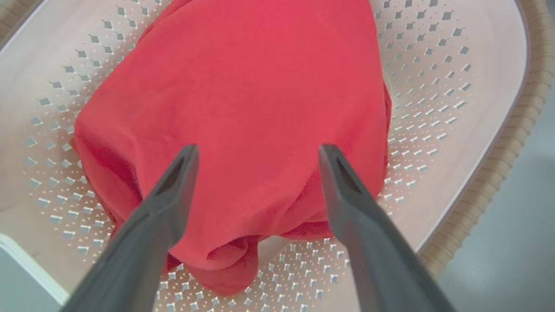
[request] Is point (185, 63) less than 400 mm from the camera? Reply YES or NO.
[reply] YES
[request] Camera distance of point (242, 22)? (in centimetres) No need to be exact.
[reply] 20 cm
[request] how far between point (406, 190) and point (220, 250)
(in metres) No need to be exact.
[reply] 0.12 m
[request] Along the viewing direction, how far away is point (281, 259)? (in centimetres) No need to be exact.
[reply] 24 cm
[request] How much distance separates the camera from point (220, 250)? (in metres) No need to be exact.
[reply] 0.18 m
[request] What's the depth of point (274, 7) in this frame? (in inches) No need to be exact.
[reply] 8 in
